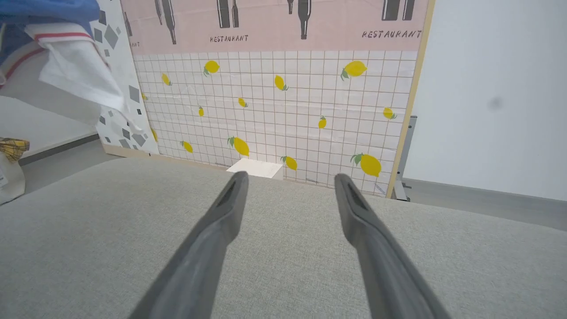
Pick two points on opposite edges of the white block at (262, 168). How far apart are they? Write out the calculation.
Real size ≈ 22.7 cm
Opposite edges: (234, 164), (282, 172)
Size in pixels = √((282 - 234)² + (172 - 164)²) = 49 px
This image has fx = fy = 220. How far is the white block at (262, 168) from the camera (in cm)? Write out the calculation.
Depth = focal length · real size / size in pixels = 220 · 22.7 / 49 = 101.9 cm
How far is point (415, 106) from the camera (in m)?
0.879
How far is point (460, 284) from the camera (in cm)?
23.2
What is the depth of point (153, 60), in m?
1.035
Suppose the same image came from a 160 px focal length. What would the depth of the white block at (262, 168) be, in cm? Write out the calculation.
Depth = focal length · real size / size in pixels = 160 · 22.7 / 49 = 74.1 cm
